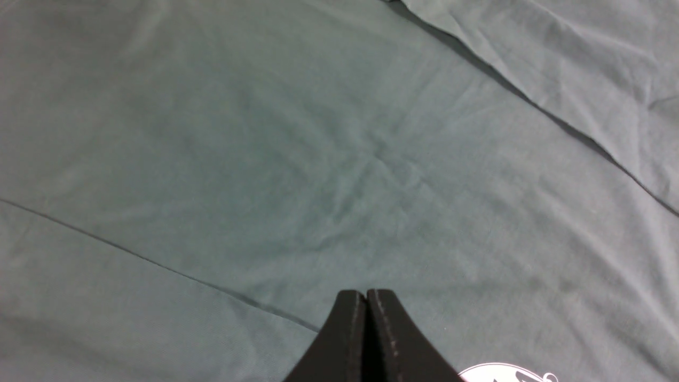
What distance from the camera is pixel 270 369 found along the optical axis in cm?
27.7

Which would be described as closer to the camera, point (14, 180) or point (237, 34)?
point (14, 180)

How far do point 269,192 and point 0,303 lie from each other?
167mm

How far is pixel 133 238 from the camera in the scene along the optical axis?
0.994ft

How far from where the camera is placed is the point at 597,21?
39.6cm

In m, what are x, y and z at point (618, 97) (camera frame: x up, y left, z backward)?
(0.070, -0.210, -0.363)

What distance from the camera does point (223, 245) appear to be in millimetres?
305

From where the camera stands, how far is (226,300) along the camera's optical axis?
0.956 feet

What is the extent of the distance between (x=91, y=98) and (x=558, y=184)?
1.076ft

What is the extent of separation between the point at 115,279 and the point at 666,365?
0.333 meters

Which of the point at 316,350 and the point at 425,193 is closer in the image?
the point at 316,350

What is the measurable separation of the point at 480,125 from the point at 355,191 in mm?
106

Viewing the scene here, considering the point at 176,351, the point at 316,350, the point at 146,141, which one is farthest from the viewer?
the point at 146,141

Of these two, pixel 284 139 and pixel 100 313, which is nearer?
pixel 100 313

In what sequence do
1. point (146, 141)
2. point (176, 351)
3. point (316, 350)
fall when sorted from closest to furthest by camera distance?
point (316, 350) < point (176, 351) < point (146, 141)

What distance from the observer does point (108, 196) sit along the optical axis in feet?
1.027

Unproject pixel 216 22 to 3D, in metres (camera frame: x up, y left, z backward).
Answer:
(0.129, 0.094, -0.378)

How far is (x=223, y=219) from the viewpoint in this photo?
31.1cm

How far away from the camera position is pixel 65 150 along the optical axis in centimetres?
32.6

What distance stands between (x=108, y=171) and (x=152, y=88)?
0.226 ft

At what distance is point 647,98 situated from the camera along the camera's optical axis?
0.364 m

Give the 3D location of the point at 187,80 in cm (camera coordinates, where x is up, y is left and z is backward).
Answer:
(8.0, 10.9, -35.4)

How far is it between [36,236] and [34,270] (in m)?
0.021
